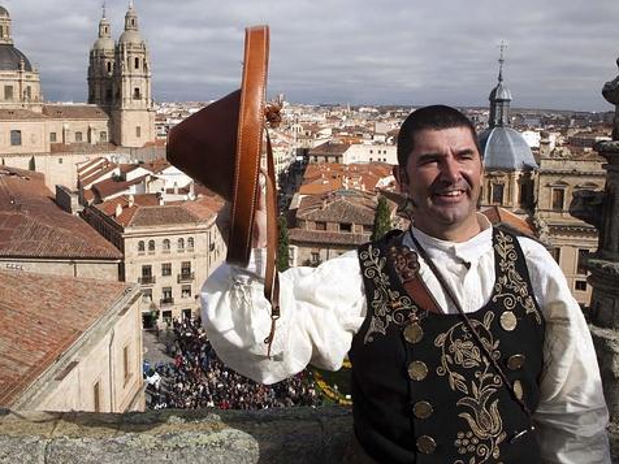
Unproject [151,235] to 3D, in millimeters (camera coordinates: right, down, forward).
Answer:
(-7387, 183, 32851)

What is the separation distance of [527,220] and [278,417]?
30.3m

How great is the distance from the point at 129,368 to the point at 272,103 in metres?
12.9

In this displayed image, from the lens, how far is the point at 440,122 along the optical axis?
8.10 feet

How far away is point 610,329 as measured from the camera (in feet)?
11.8

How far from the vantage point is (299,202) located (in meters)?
43.6

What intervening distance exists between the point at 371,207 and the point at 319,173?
21586mm

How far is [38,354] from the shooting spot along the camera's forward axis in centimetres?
1004

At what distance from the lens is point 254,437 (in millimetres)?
3367

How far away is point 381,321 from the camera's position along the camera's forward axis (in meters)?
2.41

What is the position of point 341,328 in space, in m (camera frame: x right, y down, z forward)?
(0.11, 0.32, 2.37)

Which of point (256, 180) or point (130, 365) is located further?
point (130, 365)

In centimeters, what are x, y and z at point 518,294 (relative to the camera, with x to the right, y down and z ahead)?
(73, 22, 253)

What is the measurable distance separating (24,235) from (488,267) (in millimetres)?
22183

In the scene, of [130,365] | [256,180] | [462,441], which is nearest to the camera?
[256,180]

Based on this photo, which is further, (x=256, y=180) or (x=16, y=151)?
(x=16, y=151)

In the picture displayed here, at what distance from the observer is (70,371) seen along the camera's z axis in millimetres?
10138

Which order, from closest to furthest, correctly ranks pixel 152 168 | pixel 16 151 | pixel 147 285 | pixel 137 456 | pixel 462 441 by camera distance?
pixel 462 441 < pixel 137 456 < pixel 147 285 < pixel 152 168 < pixel 16 151

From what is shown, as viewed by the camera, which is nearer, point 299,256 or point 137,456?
point 137,456

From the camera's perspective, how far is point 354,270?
246 cm

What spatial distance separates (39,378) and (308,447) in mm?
6911

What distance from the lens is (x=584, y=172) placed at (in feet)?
109

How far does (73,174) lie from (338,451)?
67295 mm
